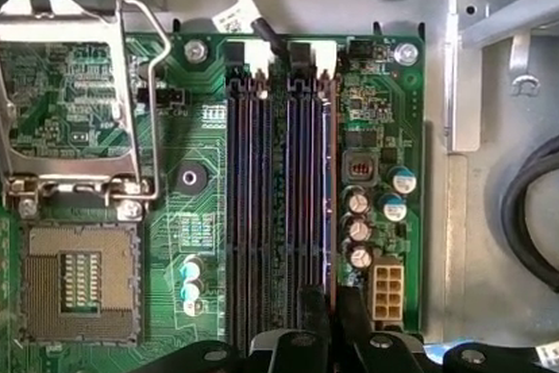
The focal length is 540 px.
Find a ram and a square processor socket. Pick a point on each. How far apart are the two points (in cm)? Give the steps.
Ram: at (328, 200), depth ≈ 17.2 cm
Square processor socket: at (78, 280), depth ≈ 18.3 cm
Difference across the image ≈ 9.0 cm
Depth difference = 18.3 − 17.2 = 1.1 cm
Total distance = √(difference across the image² + depth difference²) = √(9.0² + 1.1²) = 9.1 cm
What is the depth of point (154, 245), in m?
0.184
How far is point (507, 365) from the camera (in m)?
0.102
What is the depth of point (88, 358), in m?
0.185
